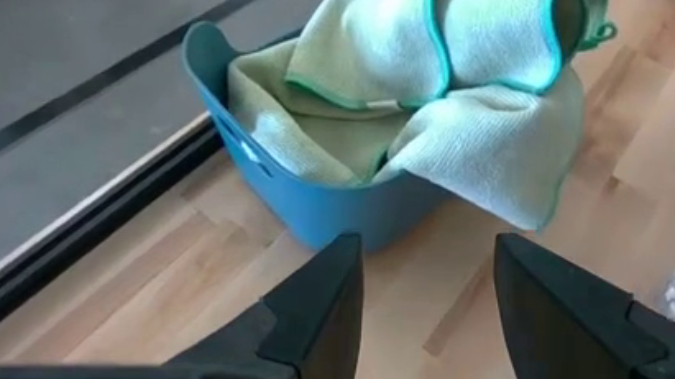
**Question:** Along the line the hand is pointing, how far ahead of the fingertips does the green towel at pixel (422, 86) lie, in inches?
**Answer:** ~10.0 in

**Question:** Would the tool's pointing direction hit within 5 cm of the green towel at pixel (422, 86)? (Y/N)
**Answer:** Y

